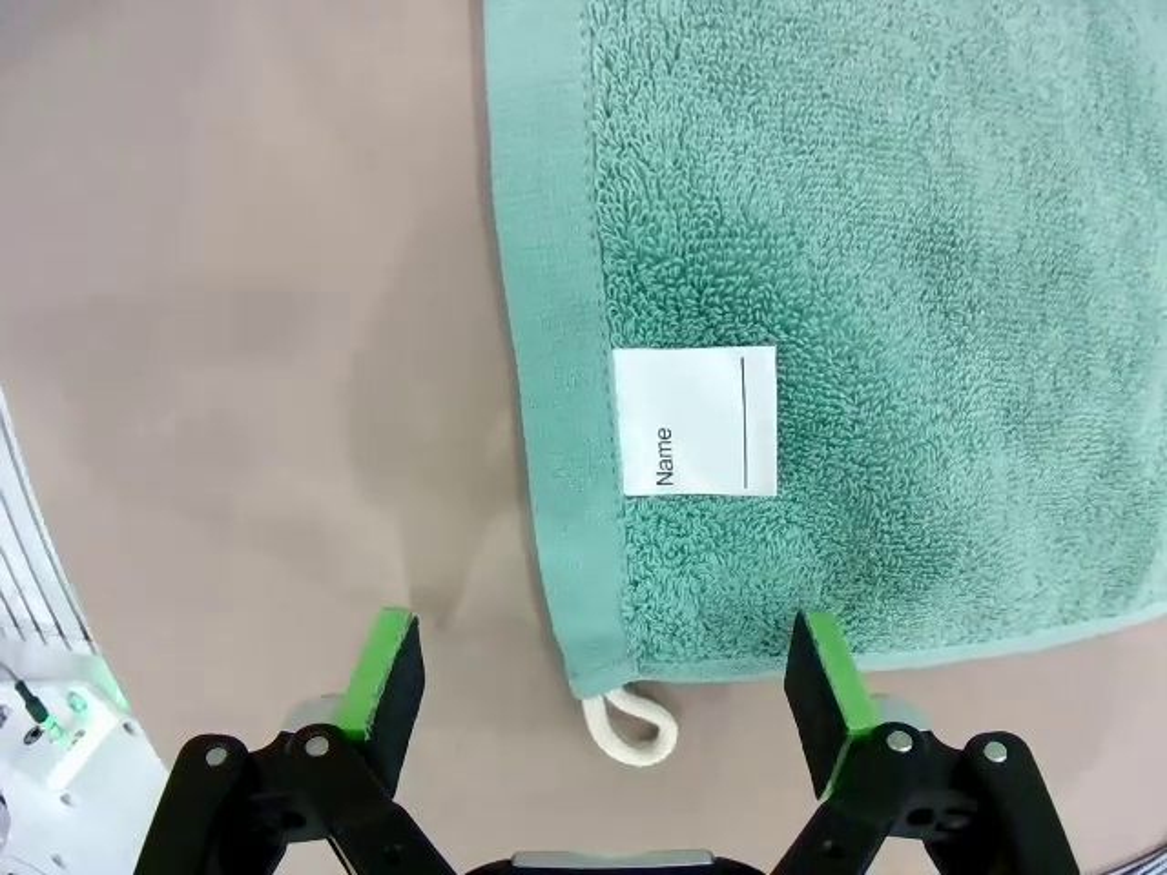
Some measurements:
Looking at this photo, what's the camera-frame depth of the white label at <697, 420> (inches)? Roughly 5.1 in.
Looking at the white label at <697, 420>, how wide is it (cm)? Close to 3.2 cm.
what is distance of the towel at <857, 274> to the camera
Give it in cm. 11.7 cm.
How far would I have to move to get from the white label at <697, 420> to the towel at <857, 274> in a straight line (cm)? It's about 4.3 cm.
